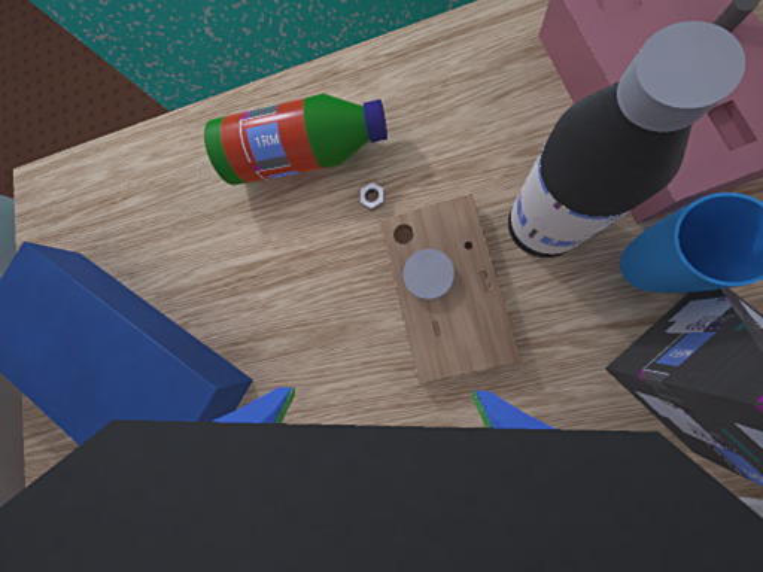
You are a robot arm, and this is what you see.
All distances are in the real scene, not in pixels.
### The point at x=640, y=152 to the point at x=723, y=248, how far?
14.1 centimetres

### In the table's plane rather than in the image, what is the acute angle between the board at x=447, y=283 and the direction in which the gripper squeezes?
76°

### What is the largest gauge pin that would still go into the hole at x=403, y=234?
1.6 centimetres

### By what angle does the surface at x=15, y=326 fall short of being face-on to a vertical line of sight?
0°

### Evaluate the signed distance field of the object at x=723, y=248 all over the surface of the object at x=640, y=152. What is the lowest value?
2.5 centimetres

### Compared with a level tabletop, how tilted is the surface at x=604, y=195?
66°

